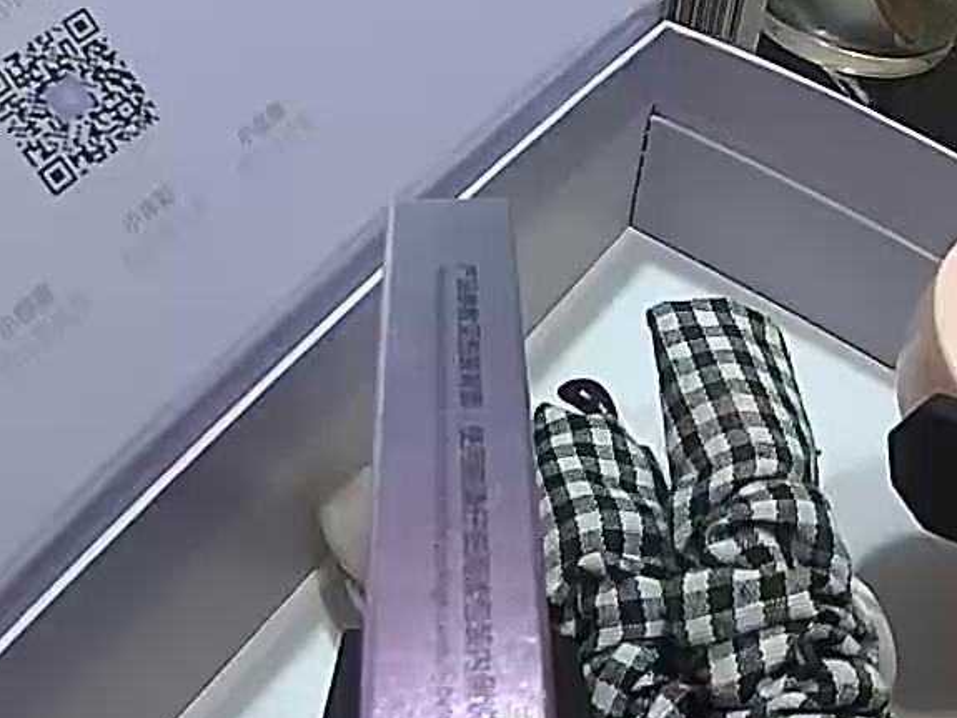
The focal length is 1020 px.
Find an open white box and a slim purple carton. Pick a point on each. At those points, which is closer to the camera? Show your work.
Open white box: at (804, 142), depth ~ 18.4 cm
Slim purple carton: at (463, 575), depth ~ 9.8 cm
Depths: 9.8 < 18.4
Closer to the camera: slim purple carton
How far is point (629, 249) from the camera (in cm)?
22.2
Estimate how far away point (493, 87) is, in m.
0.16
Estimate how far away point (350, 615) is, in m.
0.17
